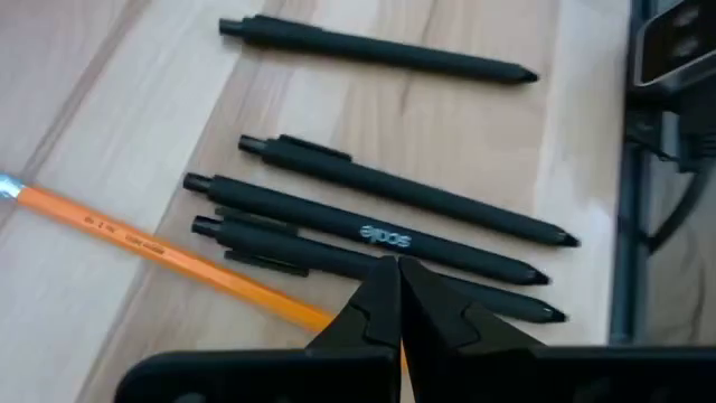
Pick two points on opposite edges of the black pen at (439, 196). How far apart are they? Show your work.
True size ≈ 14.1 cm
Opposite edges: (241, 138), (573, 236)
Apparent size = √((573 − 241)² + (236 − 138)²) = 346 px
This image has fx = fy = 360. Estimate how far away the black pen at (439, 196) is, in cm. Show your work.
Depth = focal length × true size ÷ apparent size = 360 × 14.1 ÷ 346 = 14.7 cm
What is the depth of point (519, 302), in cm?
13.9
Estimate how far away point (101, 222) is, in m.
0.119
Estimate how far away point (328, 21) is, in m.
0.159
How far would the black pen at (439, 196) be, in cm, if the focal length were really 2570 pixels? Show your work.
Depth = focal length × true size ÷ apparent size = 2570 × 14.1 ÷ 346 = 104.7 cm
